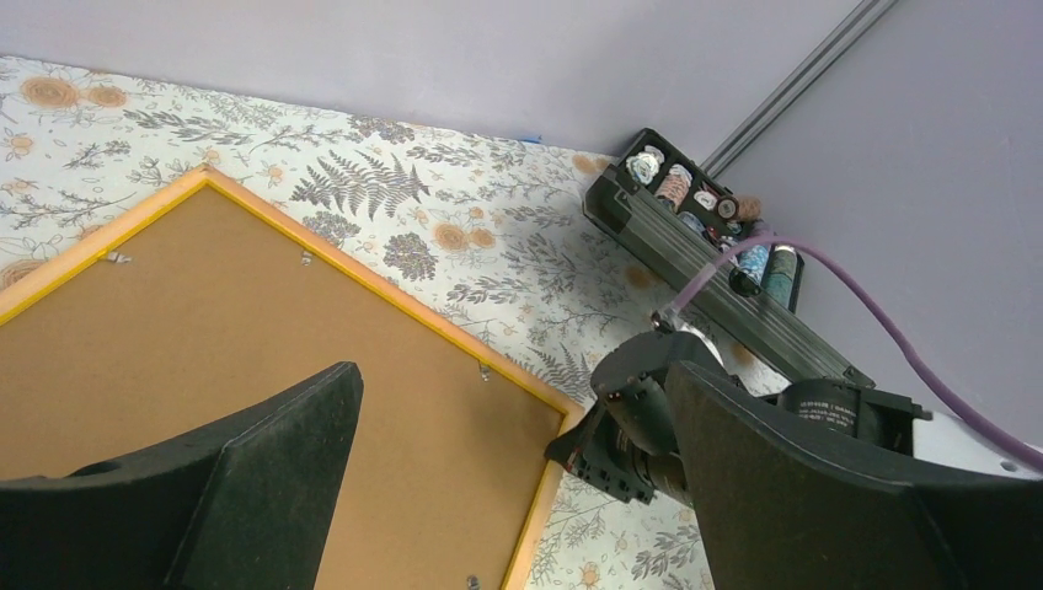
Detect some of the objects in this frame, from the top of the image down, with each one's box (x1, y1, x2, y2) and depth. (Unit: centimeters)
1. dark green toolbox: [583, 129, 874, 387]; 49.5 cm
2. thread spool: [626, 151, 659, 186]; 76.4 cm
3. thread spool: [656, 165, 692, 211]; 75.3 cm
4. thread spool: [713, 195, 739, 221]; 79.4 cm
5. thread spool: [736, 197, 761, 222]; 78.8 cm
6. thread spool: [729, 220, 774, 297]; 48.9 cm
7. thread spool: [761, 245, 799, 312]; 76.9 cm

